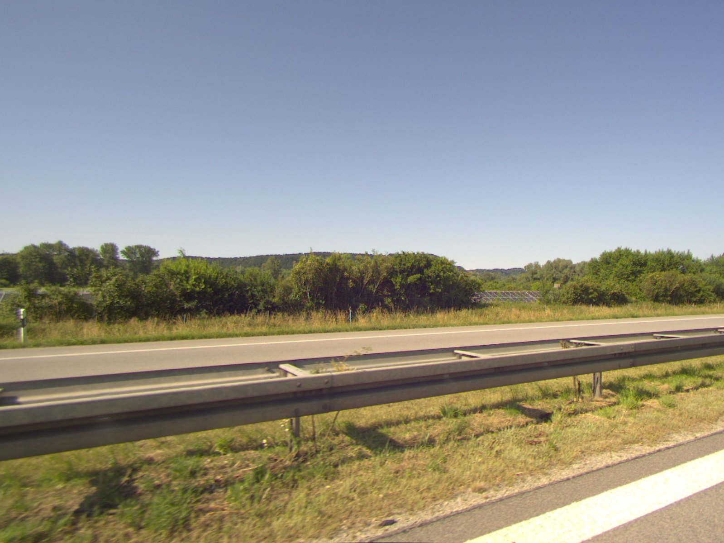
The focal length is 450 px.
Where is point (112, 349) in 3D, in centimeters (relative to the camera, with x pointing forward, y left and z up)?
(1050, 566, -171)

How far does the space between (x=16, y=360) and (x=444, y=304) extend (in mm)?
26703

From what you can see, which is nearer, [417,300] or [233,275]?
[233,275]

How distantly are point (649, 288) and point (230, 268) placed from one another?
132 feet

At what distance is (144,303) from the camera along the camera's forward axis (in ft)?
76.5

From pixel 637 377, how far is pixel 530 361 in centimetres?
292

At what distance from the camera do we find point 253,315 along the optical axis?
24.5m

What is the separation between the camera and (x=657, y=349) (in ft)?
18.3

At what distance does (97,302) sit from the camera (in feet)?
73.4

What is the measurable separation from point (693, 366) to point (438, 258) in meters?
23.1

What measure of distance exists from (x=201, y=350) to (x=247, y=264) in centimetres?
1725

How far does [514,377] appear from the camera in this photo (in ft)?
14.6

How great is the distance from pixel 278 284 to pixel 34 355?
1720 cm

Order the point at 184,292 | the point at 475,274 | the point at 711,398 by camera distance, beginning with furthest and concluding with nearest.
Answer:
the point at 475,274, the point at 184,292, the point at 711,398

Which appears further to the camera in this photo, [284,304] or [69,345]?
[284,304]

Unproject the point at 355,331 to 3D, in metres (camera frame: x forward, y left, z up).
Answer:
(14.60, 0.18, -1.90)

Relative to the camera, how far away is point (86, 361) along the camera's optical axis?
8888 mm

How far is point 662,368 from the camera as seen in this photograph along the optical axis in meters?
6.98

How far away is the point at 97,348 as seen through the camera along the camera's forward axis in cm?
1075

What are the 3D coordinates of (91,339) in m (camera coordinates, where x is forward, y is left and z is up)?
(12.89, 7.52, -1.84)

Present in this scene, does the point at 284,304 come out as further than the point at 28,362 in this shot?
Yes

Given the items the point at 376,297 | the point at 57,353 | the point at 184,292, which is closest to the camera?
the point at 57,353

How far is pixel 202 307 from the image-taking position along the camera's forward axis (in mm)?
25780
